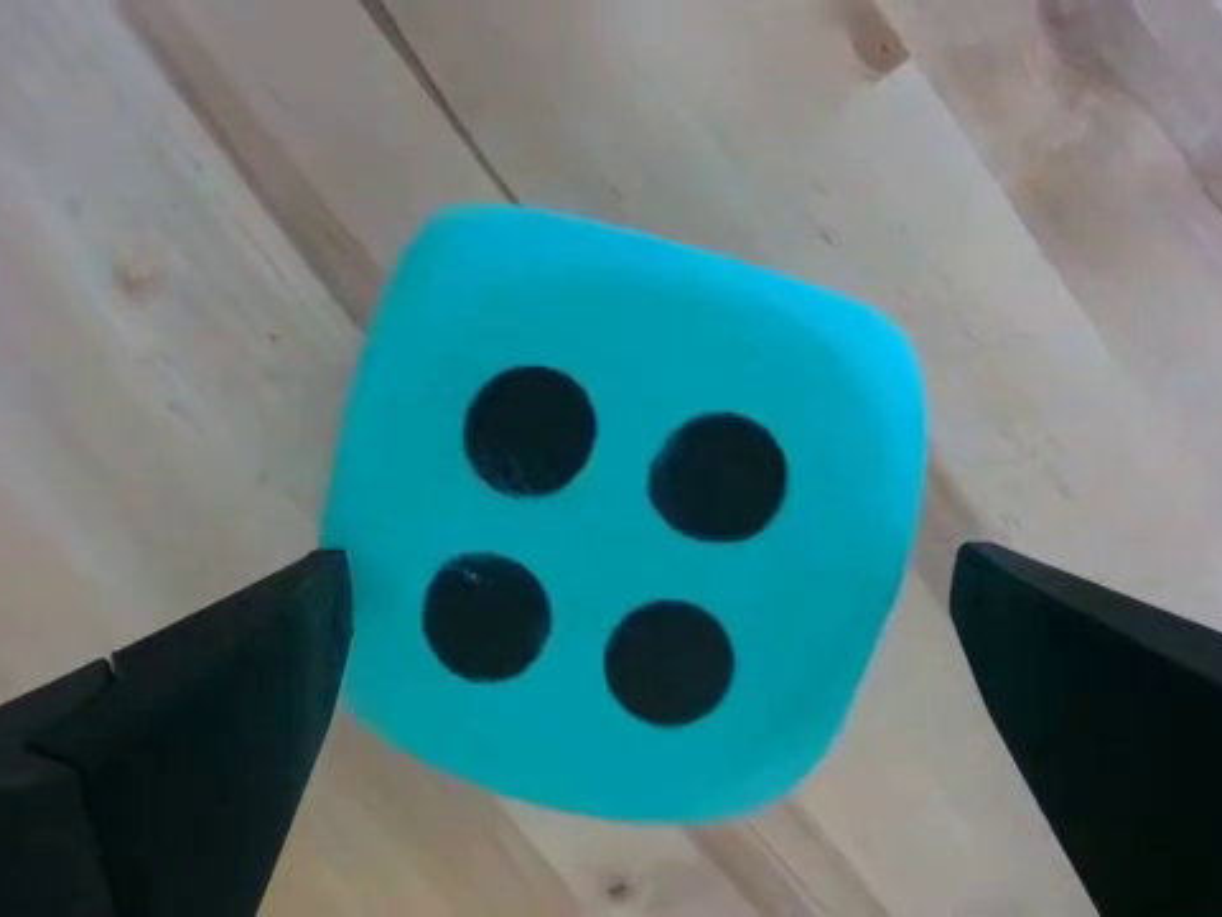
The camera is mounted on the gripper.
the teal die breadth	3 inches
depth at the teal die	4 inches
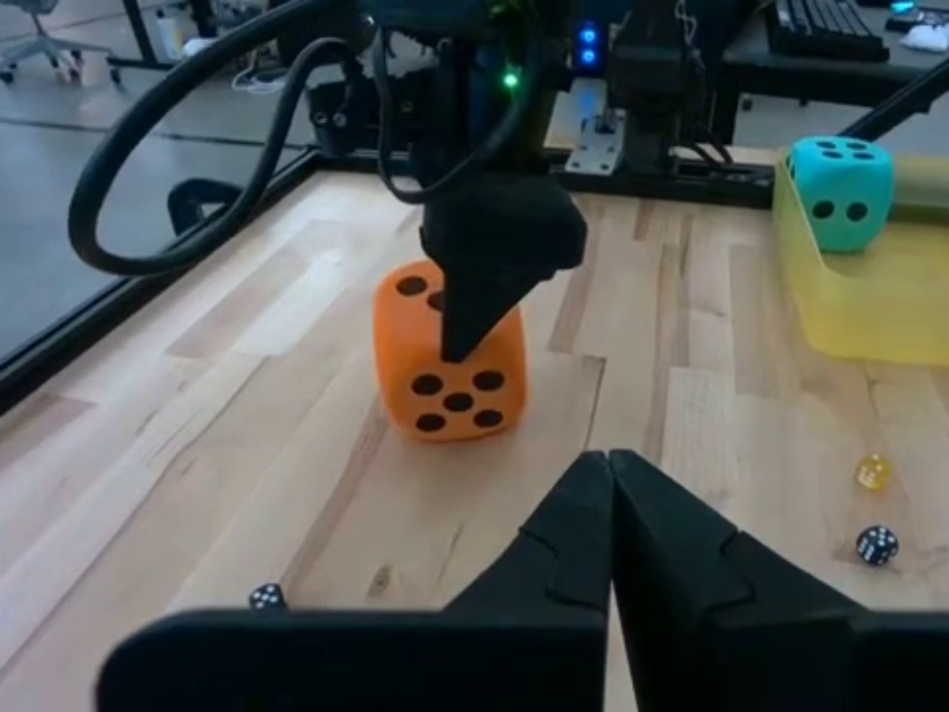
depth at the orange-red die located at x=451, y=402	14 inches
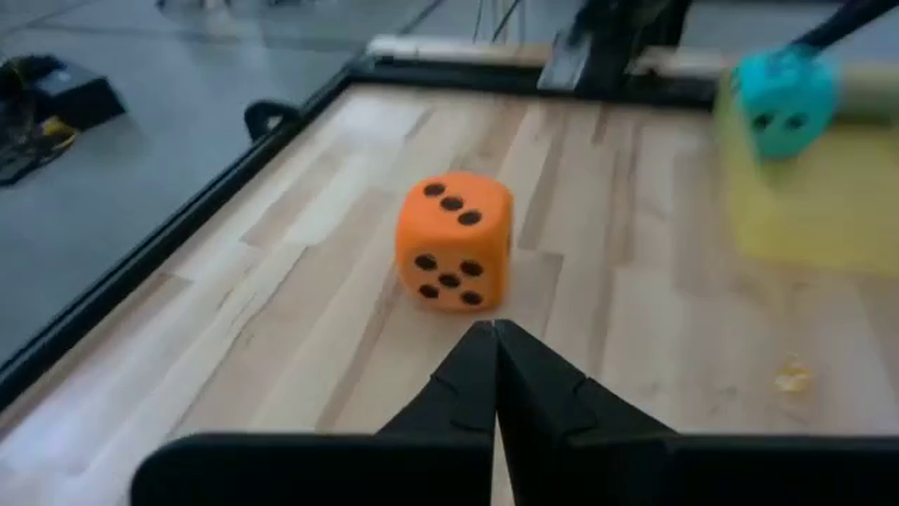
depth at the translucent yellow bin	13 inches
